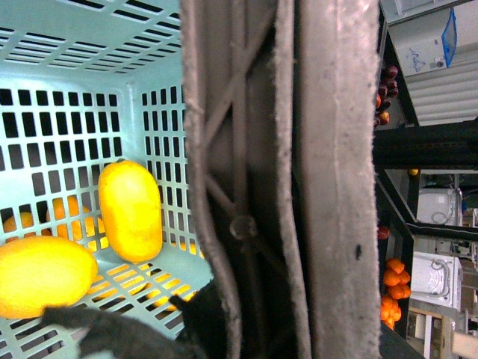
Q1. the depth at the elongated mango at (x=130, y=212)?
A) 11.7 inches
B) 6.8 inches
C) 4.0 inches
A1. A

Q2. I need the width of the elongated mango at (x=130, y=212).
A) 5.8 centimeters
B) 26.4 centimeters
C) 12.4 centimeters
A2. A

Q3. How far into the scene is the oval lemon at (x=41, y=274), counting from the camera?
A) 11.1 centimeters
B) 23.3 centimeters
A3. B

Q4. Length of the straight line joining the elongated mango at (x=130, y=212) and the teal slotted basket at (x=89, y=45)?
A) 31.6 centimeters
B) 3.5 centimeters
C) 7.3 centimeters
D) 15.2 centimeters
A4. D

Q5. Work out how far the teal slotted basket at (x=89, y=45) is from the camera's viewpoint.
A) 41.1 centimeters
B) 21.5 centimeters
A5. B

